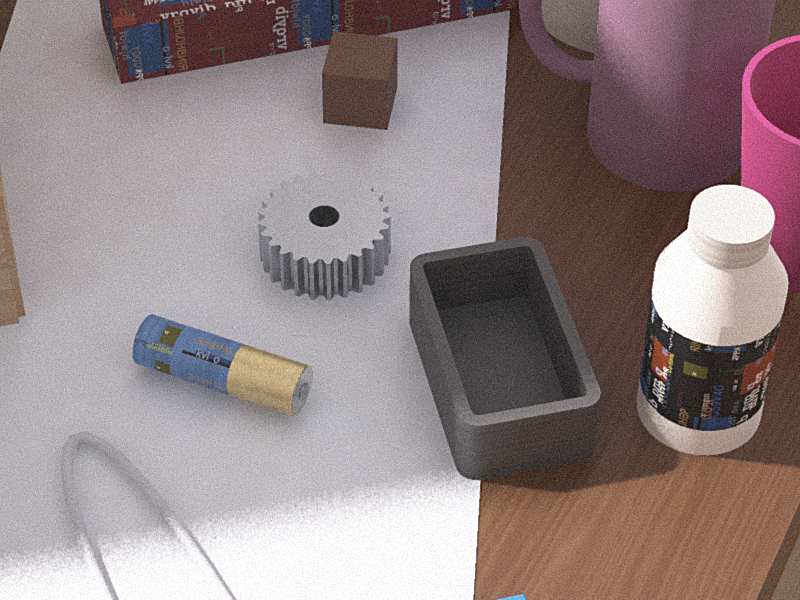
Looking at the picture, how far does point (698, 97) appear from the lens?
2.801 ft

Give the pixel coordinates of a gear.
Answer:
(324, 235)

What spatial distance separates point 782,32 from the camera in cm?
96.8

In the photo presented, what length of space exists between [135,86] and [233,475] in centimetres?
23.4

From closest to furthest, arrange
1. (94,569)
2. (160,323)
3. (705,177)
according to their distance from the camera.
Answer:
(94,569)
(160,323)
(705,177)

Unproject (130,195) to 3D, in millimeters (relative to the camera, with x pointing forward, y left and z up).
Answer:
(889, 118, 46)

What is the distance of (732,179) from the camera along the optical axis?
899 millimetres

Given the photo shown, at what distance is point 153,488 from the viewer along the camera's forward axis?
774 millimetres

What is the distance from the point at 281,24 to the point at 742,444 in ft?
0.99

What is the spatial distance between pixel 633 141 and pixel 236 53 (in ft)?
0.64

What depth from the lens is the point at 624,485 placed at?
783mm

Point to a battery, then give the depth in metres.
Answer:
(222,364), 0.798 metres

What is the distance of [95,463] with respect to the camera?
2.585 ft

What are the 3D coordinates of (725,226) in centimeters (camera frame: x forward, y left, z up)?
(72.6, -11.6, 2.6)

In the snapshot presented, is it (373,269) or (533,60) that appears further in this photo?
(533,60)

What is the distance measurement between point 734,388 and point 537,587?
0.346 ft

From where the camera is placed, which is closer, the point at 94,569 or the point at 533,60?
the point at 94,569

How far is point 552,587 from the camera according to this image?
0.75 meters

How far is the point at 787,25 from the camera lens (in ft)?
3.19
